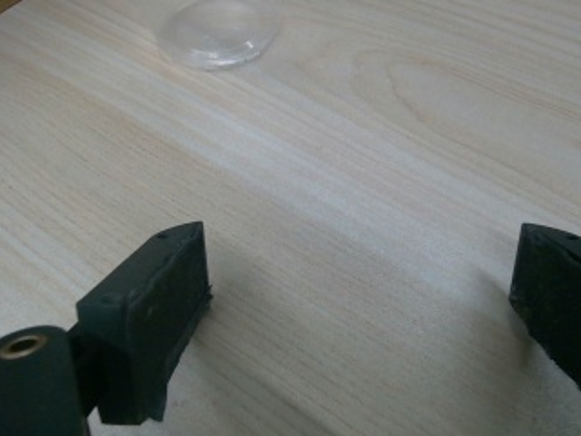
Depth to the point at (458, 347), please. 0.094 metres
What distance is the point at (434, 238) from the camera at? 0.108 metres
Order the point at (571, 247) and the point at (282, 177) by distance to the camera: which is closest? the point at (571, 247)
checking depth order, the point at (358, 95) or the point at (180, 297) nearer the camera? the point at (180, 297)
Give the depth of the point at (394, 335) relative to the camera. 0.097 metres
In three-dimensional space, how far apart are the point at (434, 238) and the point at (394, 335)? 0.030 metres
